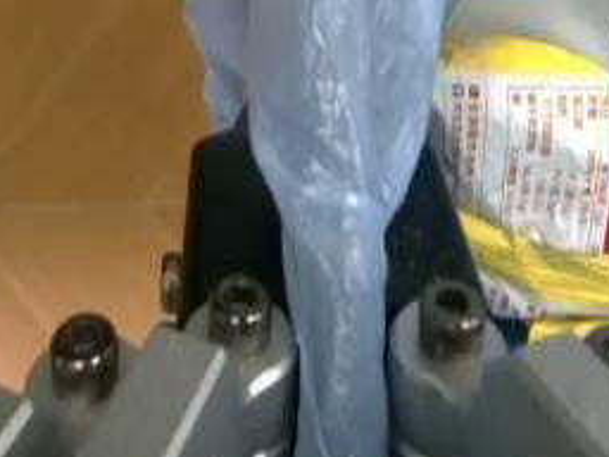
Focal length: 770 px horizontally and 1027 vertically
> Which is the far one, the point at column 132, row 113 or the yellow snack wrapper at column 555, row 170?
the point at column 132, row 113
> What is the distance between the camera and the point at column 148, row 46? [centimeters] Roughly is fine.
88 centimeters
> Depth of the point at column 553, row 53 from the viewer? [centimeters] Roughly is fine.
19 centimeters
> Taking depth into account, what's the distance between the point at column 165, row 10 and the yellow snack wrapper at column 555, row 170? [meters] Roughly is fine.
0.76 meters
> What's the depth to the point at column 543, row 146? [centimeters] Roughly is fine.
19 centimeters
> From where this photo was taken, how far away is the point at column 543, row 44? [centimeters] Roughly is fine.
20 centimeters
